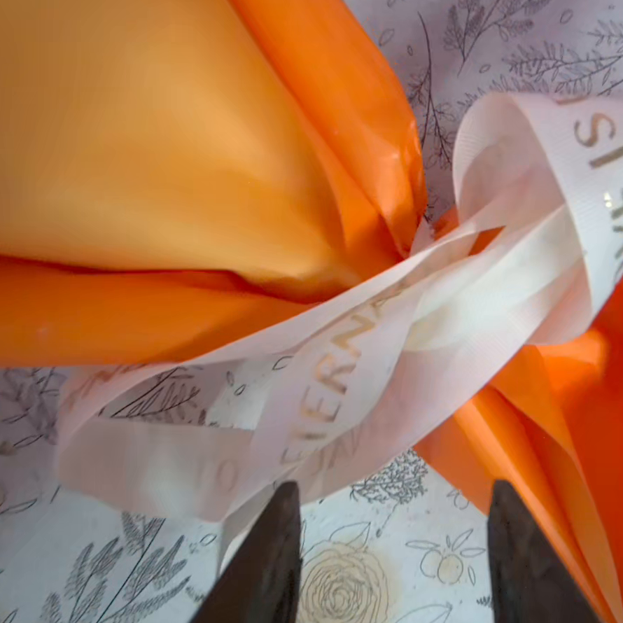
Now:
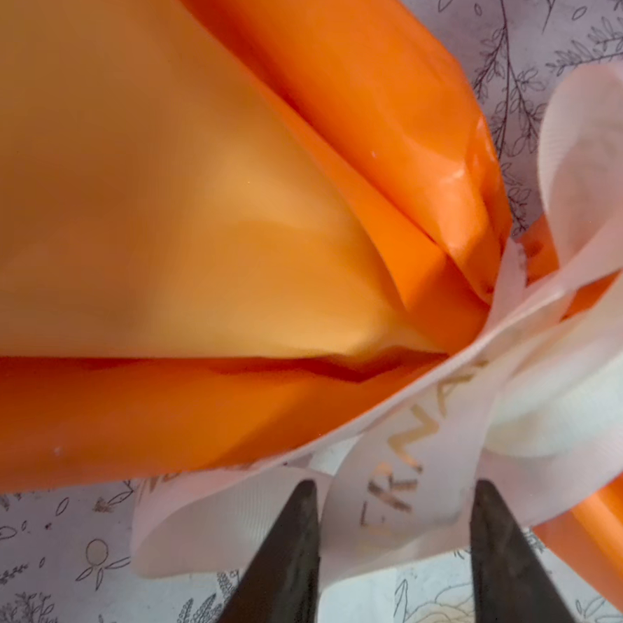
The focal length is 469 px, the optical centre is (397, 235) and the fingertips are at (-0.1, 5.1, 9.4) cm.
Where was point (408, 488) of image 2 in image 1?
[346, 371]
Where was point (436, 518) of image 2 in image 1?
[366, 397]
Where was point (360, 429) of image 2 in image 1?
[307, 333]
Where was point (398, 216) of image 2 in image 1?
[349, 178]
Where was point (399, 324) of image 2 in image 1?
[338, 262]
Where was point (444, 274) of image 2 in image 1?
[376, 229]
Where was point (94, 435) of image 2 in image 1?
[69, 324]
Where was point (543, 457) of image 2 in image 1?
[448, 346]
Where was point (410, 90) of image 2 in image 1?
[365, 89]
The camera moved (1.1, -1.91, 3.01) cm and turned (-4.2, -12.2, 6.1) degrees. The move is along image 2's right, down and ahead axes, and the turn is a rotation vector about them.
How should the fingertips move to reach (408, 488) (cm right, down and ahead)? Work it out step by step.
Same point in image 1: (346, 371)
Lens distortion: small
Without the rotation = (346, 371) rotated by (4.2, 12.2, -6.1) degrees = (459, 334)
Shift in y = 334 − 488 = -154 px
Pixels from centre = 334 − 235 = 99 px
Depth = (focal length × move down − pixels from centre × move ahead) / shift = (469 × (-1.91) − 99 × 3.01) / (-154) = (-895.79 − 297.99) / (-154) = -1193.78 / (-154) = 7.8 cm
Right of the camera ≈ 0.2 cm
Down from the camera ≈ 3.9 cm
Offset = (right, down, depth) − fingertips = (0.2, 3.9, 7.8) − (-0.1, 5.1, 9.4) = (0.3, -1.2, -1.6) cm
Would closing now pinch that exact spot? no
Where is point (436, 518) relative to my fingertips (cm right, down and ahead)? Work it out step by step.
Same point in image 1: (366, 397)
Lens distortion: small
Without the rotation = (366, 397) rotated by (4.2, 12.2, -6.1) degrees = (481, 358)
Shift in y = 358 − 518 = -160 px
Pixels from centre = 358 − 235 = 123 px
Depth = (focal length × move down − pixels from centre × move ahead) / shift = (469 × (-1.91) − 123 × 3.01) / (-160) = (-895.79 − 370.23) / (-160) = -1266.02 / (-160) = 7.9 cm
Right of the camera ≈ 0.7 cm
Down from the camera ≈ 4.5 cm
Offset = (right, down, depth) − fingertips = (0.7, 4.5, 7.9) − (-0.1, 5.1, 9.4) = (0.8, -0.6, -1.5) cm
Would closing now pinch that exact spot? maybe
